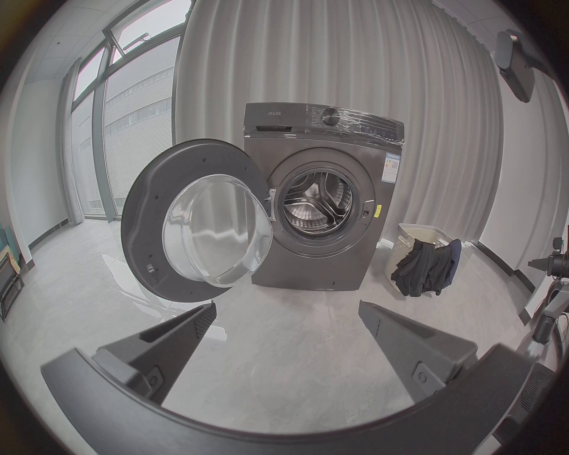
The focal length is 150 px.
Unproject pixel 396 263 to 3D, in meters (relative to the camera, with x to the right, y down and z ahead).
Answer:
(0.664, 0.213, 0.781)

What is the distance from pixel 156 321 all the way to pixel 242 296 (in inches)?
17.87

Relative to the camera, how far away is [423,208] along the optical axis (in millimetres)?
1066

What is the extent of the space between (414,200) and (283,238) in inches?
48.05

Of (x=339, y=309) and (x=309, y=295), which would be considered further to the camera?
(x=309, y=295)

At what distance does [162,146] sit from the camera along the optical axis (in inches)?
42.17

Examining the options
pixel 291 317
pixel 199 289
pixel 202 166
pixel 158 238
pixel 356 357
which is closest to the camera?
pixel 158 238

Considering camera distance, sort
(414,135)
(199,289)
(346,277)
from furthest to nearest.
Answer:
(414,135) > (346,277) > (199,289)

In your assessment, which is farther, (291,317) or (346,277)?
(346,277)

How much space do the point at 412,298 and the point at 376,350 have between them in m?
0.445

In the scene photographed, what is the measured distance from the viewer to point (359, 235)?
24.35 inches

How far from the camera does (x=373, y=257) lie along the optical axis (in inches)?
42.19

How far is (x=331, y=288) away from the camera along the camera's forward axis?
0.763 metres

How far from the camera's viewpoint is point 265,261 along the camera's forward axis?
2.327ft

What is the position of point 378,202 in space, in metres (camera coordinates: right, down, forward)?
(0.373, -0.098, 0.547)

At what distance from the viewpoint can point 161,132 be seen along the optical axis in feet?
3.314

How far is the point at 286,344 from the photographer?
0.527 meters

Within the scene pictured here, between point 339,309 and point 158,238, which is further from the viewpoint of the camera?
point 339,309

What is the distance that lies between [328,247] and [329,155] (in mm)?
375

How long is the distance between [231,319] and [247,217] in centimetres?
49.1

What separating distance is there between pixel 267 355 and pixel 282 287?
0.354m

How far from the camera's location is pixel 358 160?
48.7 cm

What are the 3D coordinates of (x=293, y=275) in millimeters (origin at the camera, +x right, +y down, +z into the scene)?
(44, 239, 739)
